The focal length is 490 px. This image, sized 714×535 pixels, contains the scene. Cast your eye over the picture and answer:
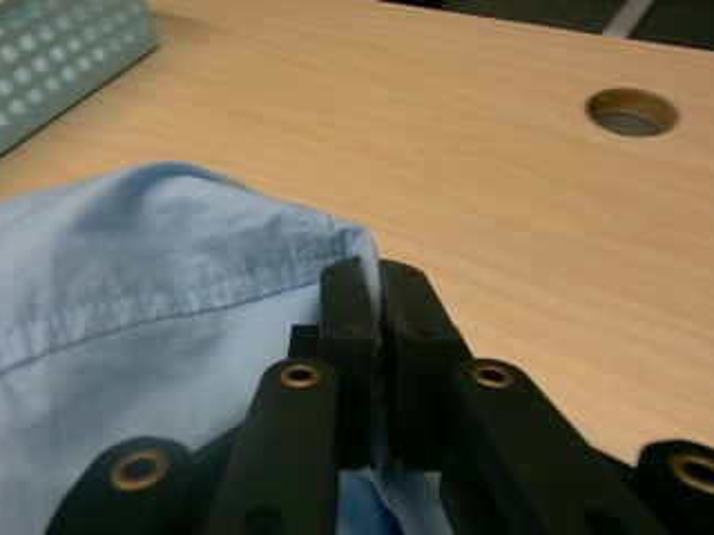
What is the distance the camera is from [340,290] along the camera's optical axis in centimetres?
9.1

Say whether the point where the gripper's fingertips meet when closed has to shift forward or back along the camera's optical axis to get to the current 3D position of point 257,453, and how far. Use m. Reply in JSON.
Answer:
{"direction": "back", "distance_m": 0.058}

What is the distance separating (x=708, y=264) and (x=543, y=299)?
75mm

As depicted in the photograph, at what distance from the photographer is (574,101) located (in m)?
0.303

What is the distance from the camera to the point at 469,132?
291 mm

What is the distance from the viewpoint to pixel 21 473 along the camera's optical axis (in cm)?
15.0

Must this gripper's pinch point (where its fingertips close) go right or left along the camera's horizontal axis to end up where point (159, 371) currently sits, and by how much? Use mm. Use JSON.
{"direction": "left", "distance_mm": 71}

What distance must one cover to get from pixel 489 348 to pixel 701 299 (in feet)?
0.300

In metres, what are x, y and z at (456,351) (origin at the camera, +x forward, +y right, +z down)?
(0.076, 0.015, 0.013)

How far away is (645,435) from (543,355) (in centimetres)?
4.2

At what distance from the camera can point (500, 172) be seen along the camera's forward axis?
26.7 centimetres

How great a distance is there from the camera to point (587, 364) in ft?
0.638

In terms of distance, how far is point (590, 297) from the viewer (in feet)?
0.700

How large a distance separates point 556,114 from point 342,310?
26.3 centimetres

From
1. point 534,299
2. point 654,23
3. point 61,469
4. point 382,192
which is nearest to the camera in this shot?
point 61,469

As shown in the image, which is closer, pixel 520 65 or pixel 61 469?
pixel 61 469

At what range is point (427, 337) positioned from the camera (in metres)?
0.077

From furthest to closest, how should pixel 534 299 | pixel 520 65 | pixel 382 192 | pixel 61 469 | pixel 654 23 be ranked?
1. pixel 654 23
2. pixel 520 65
3. pixel 382 192
4. pixel 534 299
5. pixel 61 469

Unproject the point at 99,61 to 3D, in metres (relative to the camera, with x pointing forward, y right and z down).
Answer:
(0.350, -0.194, -0.155)

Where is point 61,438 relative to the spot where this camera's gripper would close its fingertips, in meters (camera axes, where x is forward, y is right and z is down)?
(0.044, -0.101, 0.051)

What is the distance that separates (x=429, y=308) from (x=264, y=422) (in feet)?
0.123

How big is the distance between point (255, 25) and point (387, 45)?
12.1 centimetres

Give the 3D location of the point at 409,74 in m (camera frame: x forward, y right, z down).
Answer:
(0.335, 0.035, -0.132)

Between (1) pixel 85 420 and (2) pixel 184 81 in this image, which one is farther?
(2) pixel 184 81

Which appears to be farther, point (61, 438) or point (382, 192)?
point (382, 192)

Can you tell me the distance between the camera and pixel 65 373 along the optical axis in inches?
6.44

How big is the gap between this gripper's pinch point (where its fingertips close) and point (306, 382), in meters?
0.046
